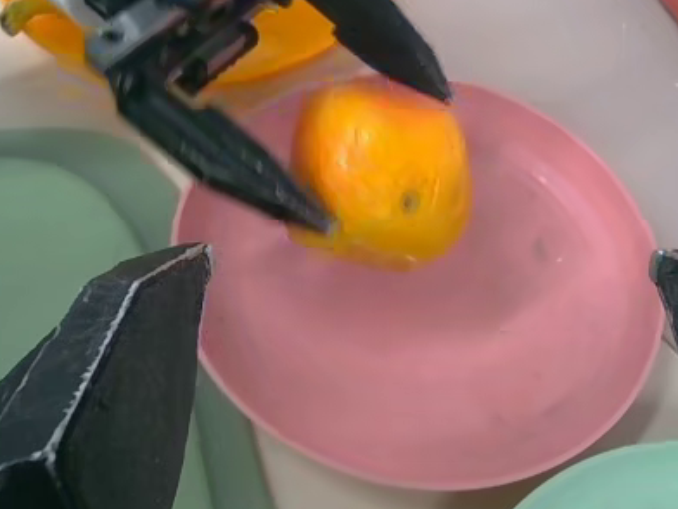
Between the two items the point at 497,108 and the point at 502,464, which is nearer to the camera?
the point at 502,464

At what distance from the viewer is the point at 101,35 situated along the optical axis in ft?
0.632

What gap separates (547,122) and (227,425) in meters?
0.199

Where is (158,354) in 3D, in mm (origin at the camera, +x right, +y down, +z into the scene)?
(-20, 11, 80)

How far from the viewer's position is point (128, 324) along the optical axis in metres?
0.074

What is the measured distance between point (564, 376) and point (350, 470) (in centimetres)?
9.2

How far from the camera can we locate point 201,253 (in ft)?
0.322

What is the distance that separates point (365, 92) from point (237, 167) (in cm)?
5.3

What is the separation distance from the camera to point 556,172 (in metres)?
0.314

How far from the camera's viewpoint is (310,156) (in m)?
0.222

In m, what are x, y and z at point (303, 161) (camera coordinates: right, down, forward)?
(-0.011, -0.031, 0.225)

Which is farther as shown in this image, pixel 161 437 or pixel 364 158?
pixel 364 158

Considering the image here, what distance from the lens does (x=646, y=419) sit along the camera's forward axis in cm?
25.6

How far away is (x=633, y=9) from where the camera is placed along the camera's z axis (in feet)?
1.417

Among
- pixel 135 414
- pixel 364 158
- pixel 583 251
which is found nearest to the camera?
pixel 135 414

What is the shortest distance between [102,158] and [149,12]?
0.122 metres

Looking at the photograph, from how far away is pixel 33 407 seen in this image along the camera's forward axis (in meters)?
0.065

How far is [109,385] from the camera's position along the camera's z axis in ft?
0.227

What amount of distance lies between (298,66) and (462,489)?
0.690 feet

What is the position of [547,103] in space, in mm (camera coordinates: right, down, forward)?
(114, -83, 363)

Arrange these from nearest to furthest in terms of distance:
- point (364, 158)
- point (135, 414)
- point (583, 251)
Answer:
point (135, 414), point (364, 158), point (583, 251)

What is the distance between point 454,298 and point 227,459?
106mm
